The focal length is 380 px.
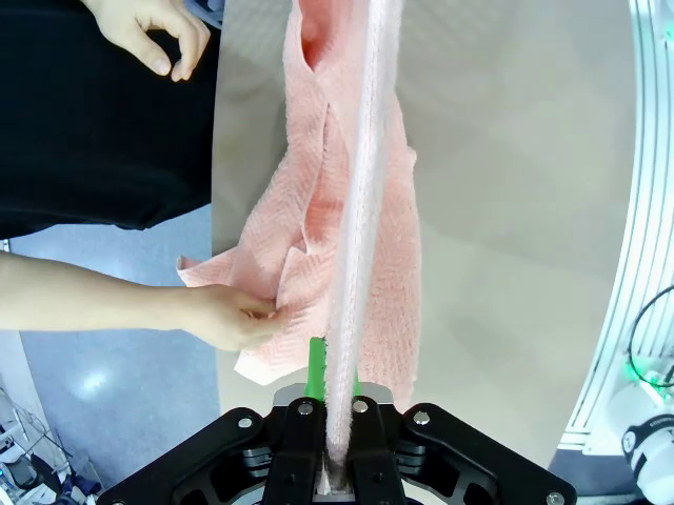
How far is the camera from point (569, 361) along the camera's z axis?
46.4 cm

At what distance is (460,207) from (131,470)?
3.058m

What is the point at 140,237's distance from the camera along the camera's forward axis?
1.731 meters

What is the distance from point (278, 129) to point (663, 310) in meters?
0.750

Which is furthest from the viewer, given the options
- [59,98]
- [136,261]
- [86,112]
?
[136,261]

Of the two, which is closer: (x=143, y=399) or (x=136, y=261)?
(x=136, y=261)

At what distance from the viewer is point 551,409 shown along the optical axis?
1.595 feet

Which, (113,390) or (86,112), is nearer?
(86,112)

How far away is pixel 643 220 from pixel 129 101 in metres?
0.810

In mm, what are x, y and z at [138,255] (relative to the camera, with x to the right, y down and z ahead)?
(-1000, -17, 1762)

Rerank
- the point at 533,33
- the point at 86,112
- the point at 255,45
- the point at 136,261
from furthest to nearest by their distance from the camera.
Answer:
1. the point at 136,261
2. the point at 255,45
3. the point at 533,33
4. the point at 86,112

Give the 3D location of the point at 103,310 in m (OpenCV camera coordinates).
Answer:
(-0.262, 0.059, 0.374)

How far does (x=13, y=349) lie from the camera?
2450 millimetres

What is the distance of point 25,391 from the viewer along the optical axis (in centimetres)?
255.2

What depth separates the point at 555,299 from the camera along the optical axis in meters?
0.454

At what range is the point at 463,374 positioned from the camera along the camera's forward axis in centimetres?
51.4

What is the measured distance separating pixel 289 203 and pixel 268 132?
0.109 m

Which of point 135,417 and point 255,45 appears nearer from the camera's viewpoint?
point 255,45

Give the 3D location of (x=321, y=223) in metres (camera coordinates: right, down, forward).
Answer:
(-0.019, -0.046, 0.496)

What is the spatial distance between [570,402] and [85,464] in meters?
3.648

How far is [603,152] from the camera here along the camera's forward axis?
39.4cm

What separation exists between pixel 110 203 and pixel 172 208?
5.23 inches

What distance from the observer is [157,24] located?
30.4 centimetres
